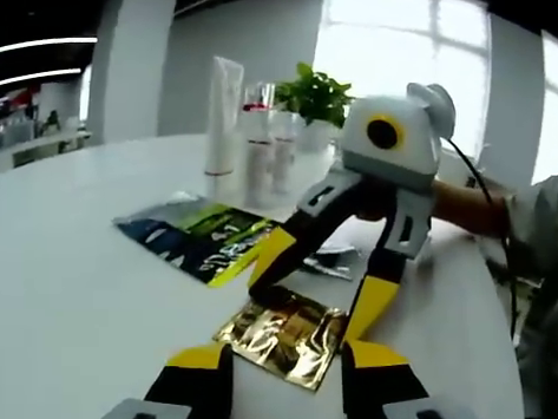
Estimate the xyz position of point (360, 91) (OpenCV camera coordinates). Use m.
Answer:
(0.774, -1.150, 2.142)

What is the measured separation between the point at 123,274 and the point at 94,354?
0.076m

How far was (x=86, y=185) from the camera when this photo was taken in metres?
0.335

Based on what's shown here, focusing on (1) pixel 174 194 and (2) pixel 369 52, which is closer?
(1) pixel 174 194

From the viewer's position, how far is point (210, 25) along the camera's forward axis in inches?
102.07

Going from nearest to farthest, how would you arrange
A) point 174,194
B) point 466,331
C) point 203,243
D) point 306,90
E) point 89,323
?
point 89,323
point 466,331
point 203,243
point 174,194
point 306,90

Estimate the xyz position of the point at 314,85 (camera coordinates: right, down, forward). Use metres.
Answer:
(0.141, -0.505, 0.925)

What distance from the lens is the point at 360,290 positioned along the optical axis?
0.134 m

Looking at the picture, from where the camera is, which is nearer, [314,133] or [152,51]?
[314,133]

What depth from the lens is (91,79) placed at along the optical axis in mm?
2018

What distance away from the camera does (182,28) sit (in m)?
2.798

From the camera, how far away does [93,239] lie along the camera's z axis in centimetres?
19.6

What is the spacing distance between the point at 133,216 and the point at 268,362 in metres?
0.222

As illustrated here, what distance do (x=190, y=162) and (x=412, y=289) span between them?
19.74 inches

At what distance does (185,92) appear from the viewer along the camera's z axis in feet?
9.943

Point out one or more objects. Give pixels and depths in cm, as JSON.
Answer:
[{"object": "potted plant", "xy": [314, 96], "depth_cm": 93.2}, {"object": "white tube", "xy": [221, 107], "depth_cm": 29.1}, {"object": "gold foil sachet", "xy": [286, 336], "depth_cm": 13.2}]

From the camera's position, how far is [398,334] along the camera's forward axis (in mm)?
137

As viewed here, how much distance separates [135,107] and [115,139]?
0.412 meters
